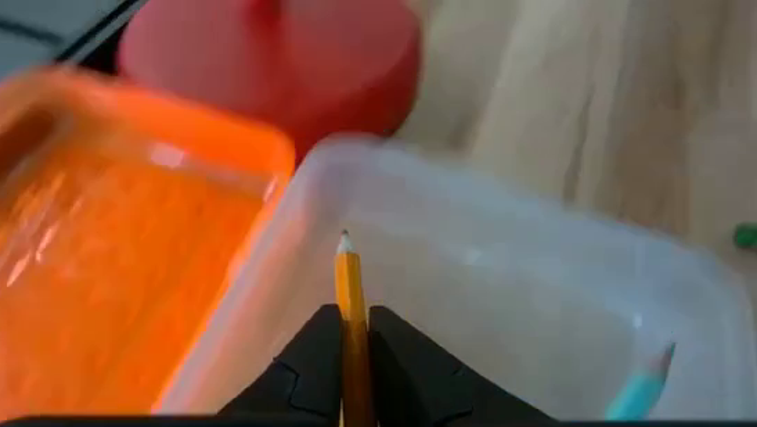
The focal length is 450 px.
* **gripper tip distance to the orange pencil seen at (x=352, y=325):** 0.5 inches
